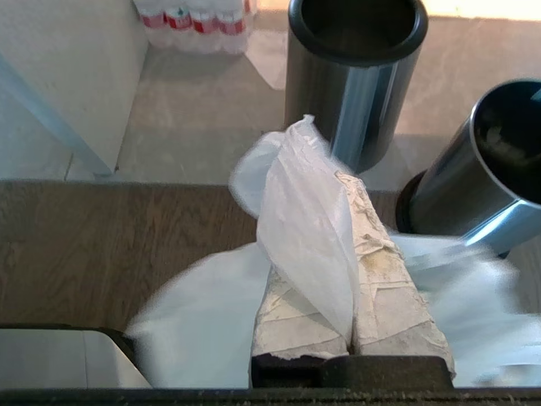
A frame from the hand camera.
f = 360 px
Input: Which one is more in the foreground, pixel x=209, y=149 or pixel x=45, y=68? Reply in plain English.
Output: Of pixel x=209, y=149 and pixel x=45, y=68, the one in front from the camera's view is pixel x=45, y=68.
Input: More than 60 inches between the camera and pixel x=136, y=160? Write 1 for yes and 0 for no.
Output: 0
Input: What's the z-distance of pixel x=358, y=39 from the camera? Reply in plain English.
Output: The camera sees pixel x=358, y=39 at a depth of 25.2 inches.
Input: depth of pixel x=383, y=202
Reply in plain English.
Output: Pixel x=383, y=202 appears at a camera distance of 29.9 inches.
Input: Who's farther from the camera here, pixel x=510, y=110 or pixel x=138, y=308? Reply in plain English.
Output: Of pixel x=510, y=110 and pixel x=138, y=308, the more remote from the camera is pixel x=138, y=308.
